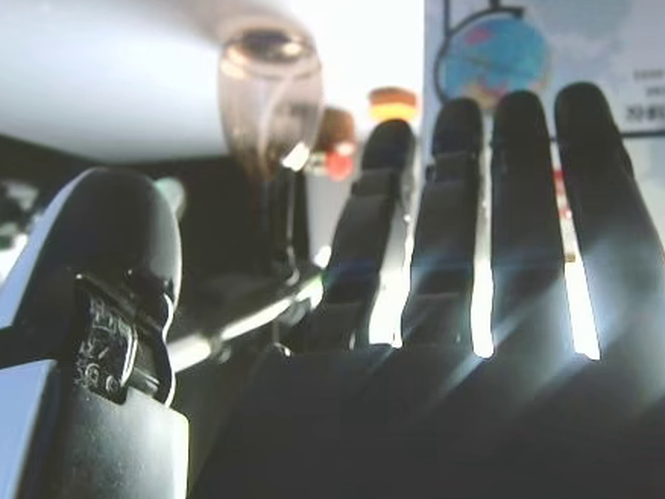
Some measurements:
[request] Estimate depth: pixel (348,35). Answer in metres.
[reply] 0.353
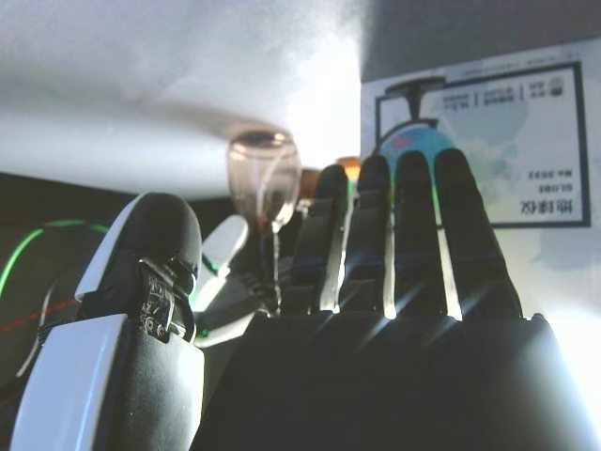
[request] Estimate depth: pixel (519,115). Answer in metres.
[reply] 0.180
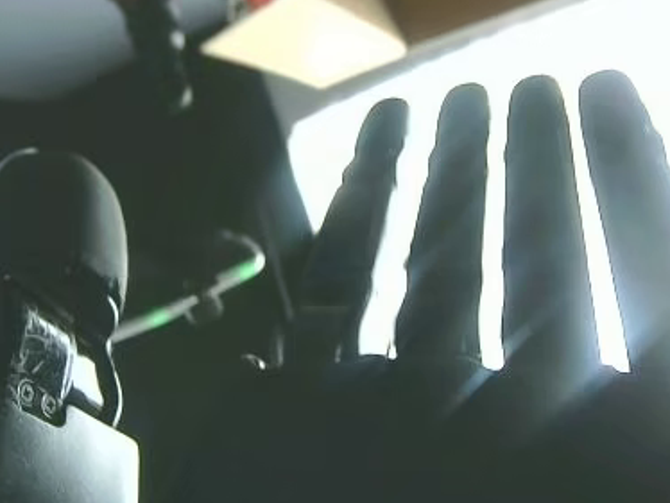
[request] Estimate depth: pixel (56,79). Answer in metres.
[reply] 0.601
